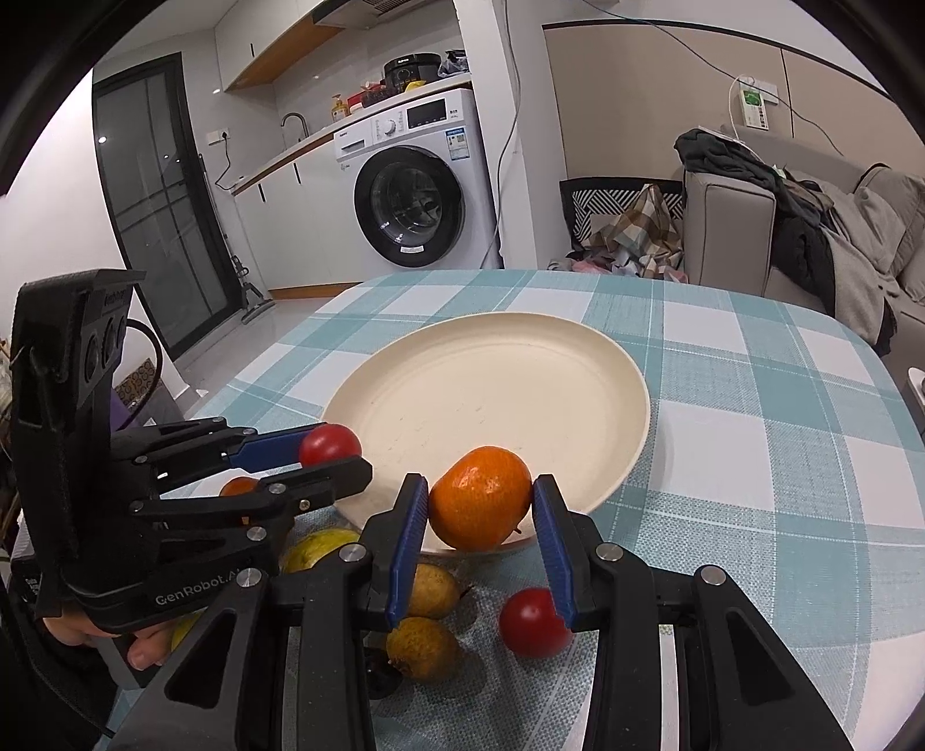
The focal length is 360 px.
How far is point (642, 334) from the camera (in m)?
0.270
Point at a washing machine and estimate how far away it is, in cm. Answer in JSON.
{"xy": [417, 191], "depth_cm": 133.6}
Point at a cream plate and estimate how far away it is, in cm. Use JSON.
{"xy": [521, 370], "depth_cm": 25.0}
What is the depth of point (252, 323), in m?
1.897
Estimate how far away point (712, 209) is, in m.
0.584
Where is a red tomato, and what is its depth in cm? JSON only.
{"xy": [330, 443], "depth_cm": 15.6}
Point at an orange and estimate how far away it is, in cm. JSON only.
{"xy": [480, 506], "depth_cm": 10.8}
